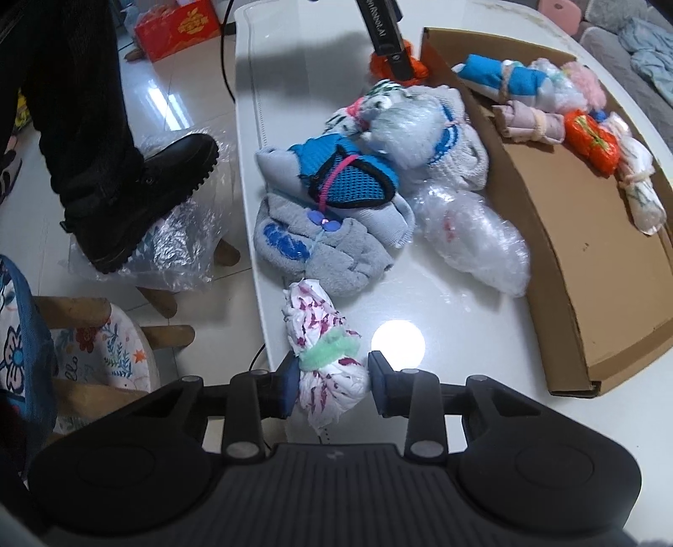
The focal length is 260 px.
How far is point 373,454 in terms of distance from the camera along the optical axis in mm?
53

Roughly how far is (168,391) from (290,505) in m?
0.064

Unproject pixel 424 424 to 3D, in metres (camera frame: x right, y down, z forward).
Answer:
(0.024, 0.040, 0.064)

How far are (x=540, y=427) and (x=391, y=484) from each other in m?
0.047

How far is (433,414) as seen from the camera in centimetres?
6.9

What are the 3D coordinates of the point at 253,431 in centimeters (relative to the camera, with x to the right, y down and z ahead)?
(-2.4, 4.0, 6.0)

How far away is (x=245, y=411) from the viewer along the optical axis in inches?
2.73

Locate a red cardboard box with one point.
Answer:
(178, 27)

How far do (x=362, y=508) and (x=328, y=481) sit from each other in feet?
0.034

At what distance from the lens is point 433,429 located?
6.1 cm

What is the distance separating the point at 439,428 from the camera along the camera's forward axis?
0.200ft

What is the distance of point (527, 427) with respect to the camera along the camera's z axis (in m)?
0.051

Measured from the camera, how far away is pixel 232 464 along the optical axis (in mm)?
48

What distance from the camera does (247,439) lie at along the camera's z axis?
0.057 metres
